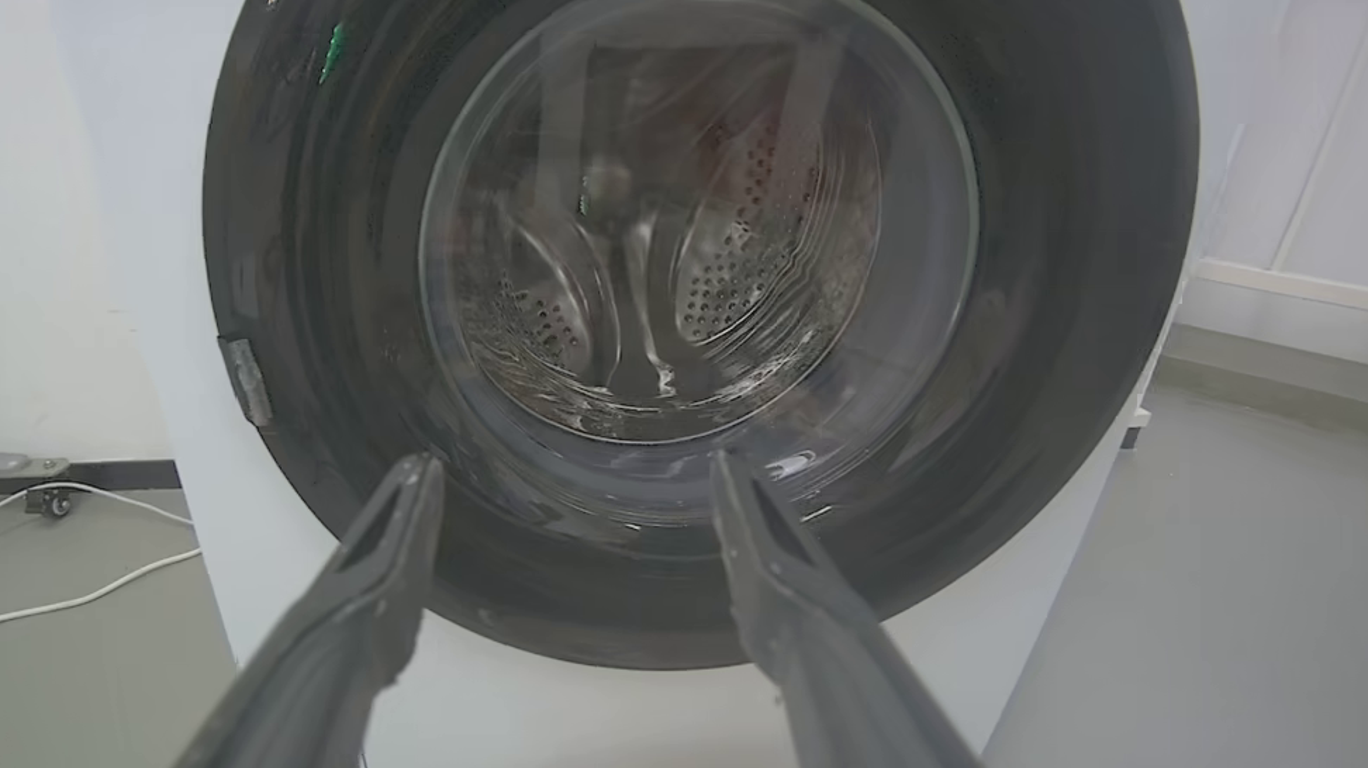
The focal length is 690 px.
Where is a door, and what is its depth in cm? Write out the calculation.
Pixel: (1047, 225)
Edges: (214, 307), (1166, 307)
Apparent size = 1166 - 214 = 952 px
Actual size ≈ 48.4 cm
Distance = focal length × actual size / apparent size = 690 × 48.4 / 952 = 35.1 cm
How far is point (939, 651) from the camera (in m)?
0.533
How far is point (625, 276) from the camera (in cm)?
42.7
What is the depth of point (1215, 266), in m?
1.461
